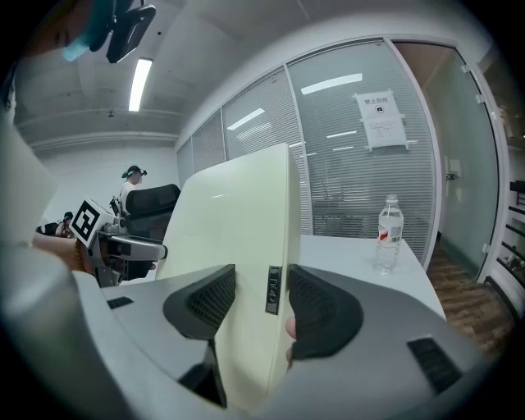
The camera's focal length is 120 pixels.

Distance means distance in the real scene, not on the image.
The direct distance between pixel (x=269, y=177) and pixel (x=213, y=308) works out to 4.4 in.
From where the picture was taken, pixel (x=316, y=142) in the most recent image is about 37.1 in away.
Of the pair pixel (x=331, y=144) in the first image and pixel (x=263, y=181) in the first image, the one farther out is pixel (x=331, y=144) in the first image.
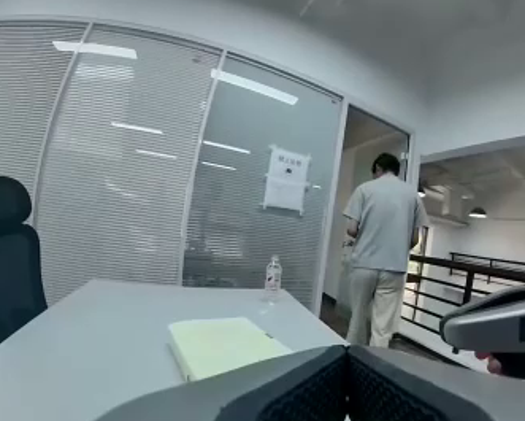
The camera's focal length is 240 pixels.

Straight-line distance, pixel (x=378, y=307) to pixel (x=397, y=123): 75.6 in.
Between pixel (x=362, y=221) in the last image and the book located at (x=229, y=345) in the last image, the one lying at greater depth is pixel (x=362, y=221) in the last image.
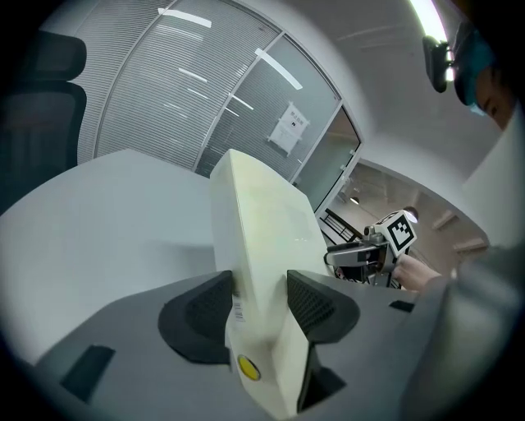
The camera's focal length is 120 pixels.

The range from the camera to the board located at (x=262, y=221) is 4.7 in.
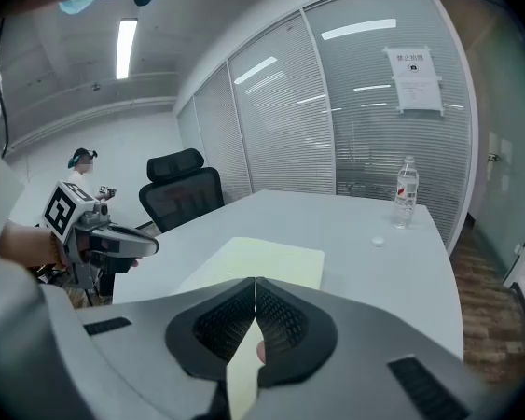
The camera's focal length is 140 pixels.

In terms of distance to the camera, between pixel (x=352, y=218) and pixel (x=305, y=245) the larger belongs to pixel (x=352, y=218).
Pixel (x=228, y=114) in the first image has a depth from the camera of 59.6 in.
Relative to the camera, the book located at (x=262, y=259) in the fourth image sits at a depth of 11.4 in.
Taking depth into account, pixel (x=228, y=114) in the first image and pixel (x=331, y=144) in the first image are 58.8 in apart.
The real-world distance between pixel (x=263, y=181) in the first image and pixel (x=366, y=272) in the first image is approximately 16.3 in.
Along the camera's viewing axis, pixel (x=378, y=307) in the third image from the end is 61.2 in out.
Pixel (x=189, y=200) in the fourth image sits 32.1 in from the camera.
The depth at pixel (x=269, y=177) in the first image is 4.5 in.
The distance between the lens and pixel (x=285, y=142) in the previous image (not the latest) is 49.1 in.
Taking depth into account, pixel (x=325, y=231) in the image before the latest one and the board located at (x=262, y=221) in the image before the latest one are 98.7 in apart.
